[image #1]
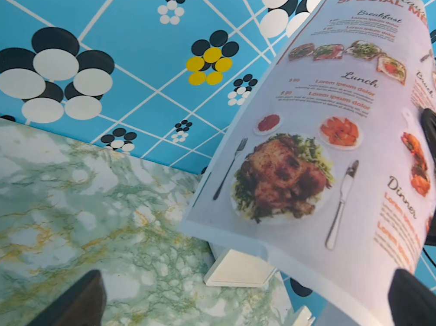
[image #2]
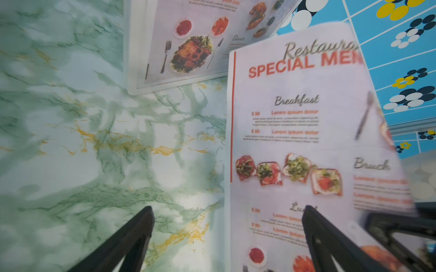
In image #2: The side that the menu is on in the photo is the right.
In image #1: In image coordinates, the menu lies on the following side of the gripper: right.
